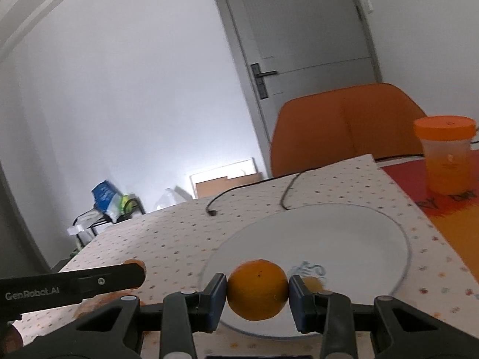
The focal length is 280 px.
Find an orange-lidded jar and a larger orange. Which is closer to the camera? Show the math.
Orange-lidded jar: at (445, 136), depth ≈ 30.4 cm
Larger orange: at (258, 284), depth ≈ 12.3 cm
Depths: 12.3 < 30.4
Closer: larger orange
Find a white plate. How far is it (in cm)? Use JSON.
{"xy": [358, 253], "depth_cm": 27.8}
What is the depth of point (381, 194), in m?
0.40
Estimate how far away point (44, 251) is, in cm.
217.9
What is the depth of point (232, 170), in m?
1.83
